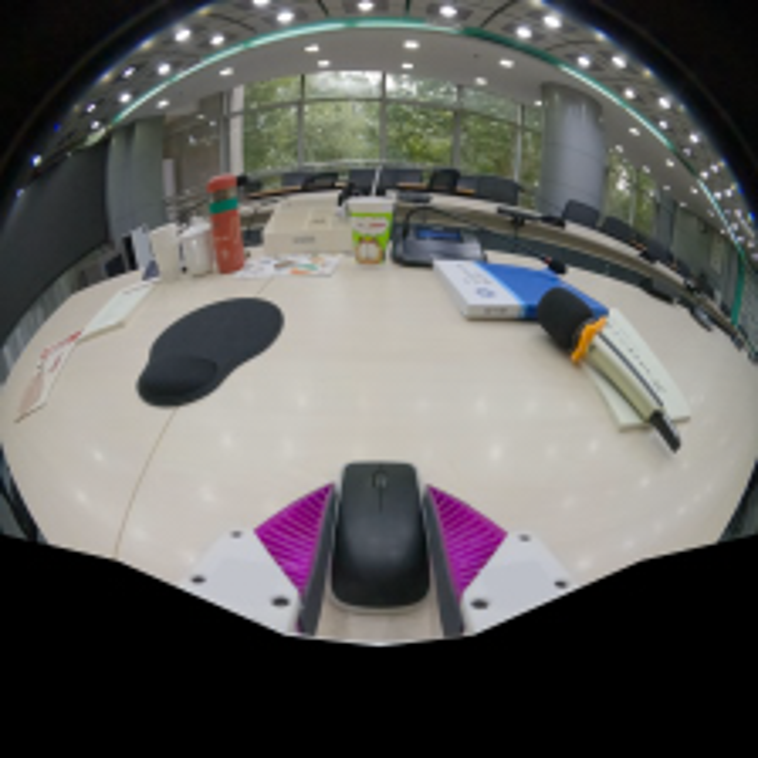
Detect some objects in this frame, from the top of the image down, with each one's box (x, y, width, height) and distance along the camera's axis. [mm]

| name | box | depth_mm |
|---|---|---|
| black office chair | [426, 169, 34, 24] | 2353 |
| red bottle | [206, 173, 38, 101] | 441 |
| black office chair | [301, 173, 37, 20] | 2338 |
| black office chair | [281, 173, 30, 17] | 3469 |
| black office chair | [477, 176, 44, 30] | 2482 |
| green and white cup | [349, 196, 44, 68] | 471 |
| black office chair | [562, 200, 37, 30] | 2357 |
| white cup | [149, 223, 30, 61] | 482 |
| white cup | [179, 223, 34, 54] | 495 |
| white paper | [233, 254, 109, 23] | 560 |
| blue and white box | [433, 261, 176, 60] | 417 |
| black and white microphone | [538, 288, 142, 162] | 310 |
| black mouse pad | [139, 298, 145, 108] | 326 |

